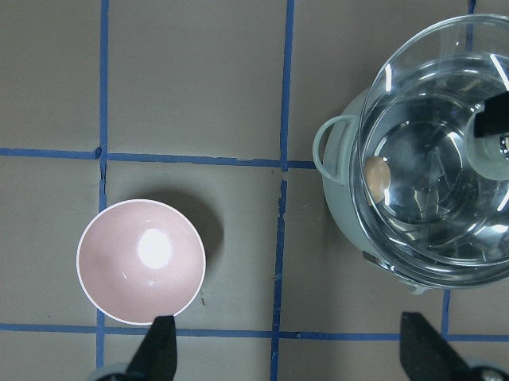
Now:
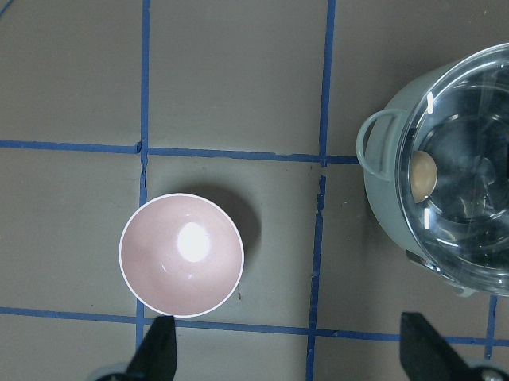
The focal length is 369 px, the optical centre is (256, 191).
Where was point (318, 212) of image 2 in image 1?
[280, 216]
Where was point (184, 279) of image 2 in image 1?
[145, 286]
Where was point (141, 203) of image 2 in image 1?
[100, 210]
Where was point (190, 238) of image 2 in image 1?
[152, 244]
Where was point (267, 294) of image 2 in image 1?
[231, 298]
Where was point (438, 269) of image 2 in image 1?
[392, 268]
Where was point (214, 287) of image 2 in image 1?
[176, 293]
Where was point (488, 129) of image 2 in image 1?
[437, 135]
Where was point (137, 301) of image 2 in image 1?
[96, 310]
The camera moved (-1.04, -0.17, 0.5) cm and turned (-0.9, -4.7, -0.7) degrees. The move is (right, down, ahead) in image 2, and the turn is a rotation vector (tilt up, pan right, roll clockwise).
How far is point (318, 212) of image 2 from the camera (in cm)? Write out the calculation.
Match in image 1: (280, 216)
Lens distortion: small
With the camera's turn undone = (280, 216) rotated by (0.9, 4.7, 0.7) degrees = (310, 211)
Parallax in x = 310 - 318 = -8 px, too small to triangulate
Depth: about 49.4 cm
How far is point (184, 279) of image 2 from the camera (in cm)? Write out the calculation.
Match in image 1: (145, 286)
Lens distortion: small
With the camera's turn undone = (145, 286) rotated by (0.9, 4.7, 0.7) degrees = (177, 277)
Parallax in x = 177 - 184 = -7 px, too small to triangulate
Depth: about 49.6 cm
